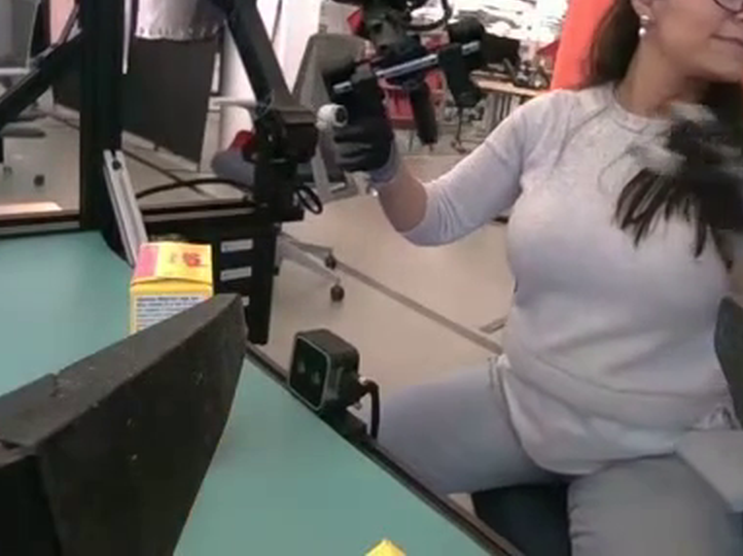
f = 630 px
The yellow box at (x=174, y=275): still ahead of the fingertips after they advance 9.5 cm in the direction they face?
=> yes
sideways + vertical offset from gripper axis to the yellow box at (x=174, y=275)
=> 15.3 cm left, 9.8 cm down
